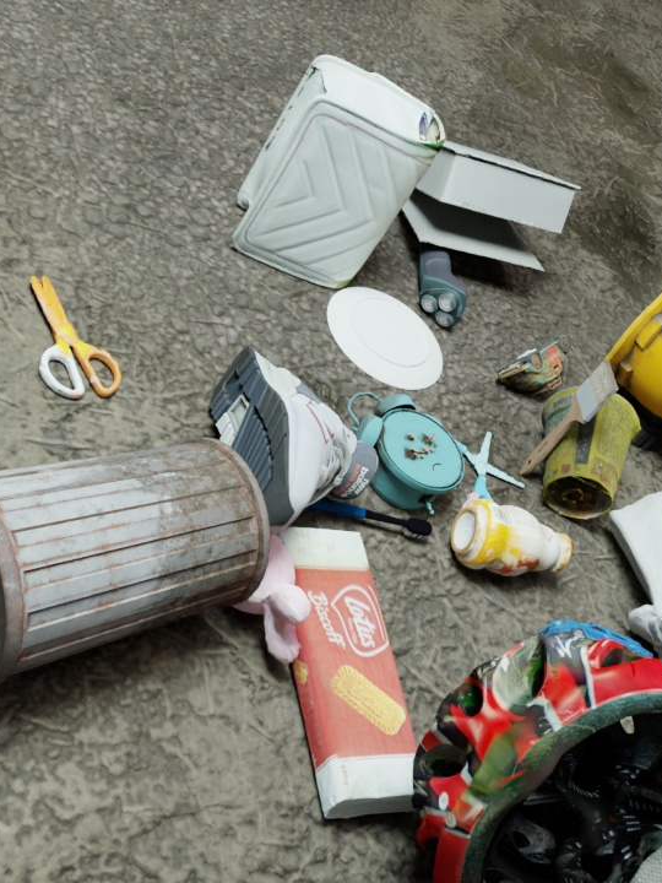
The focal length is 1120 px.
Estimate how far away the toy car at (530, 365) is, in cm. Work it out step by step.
Endpoints: (495, 381), (564, 355)
True size: about 7.9 cm
Apparent size = sqrt((564 - 495)^2 + (381 - 355)^2) = 74 px
Distance = focal length * true size / apparent size = 1120 * 7.9 / 74 = 119.6 cm
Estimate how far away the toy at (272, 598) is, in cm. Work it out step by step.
Endpoints: (273, 533), (287, 664)
True size: about 9.6 cm
Apparent size = sqrt((287 - 273)^2 + (664 - 533)^2) = 132 px
Distance = focal length * true size / apparent size = 1120 * 9.6 / 132 = 81.5 cm
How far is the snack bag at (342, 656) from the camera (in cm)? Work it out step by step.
Endpoints: (315, 527), (377, 813)
True size: about 21.8 cm
Apparent size = sqrt((377 - 315)^2 + (813 - 527)^2) = 293 px
Distance = focal length * true size / apparent size = 1120 * 21.8 / 293 = 83.3 cm
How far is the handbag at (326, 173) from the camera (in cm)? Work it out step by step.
Endpoints: (389, 80), (278, 270)
True size: about 21.2 cm
Apparent size = sqrt((389 - 278)^2 + (270 - 80)^2) = 220 px
Distance = focal length * true size / apparent size = 1120 * 21.2 / 220 = 107.9 cm
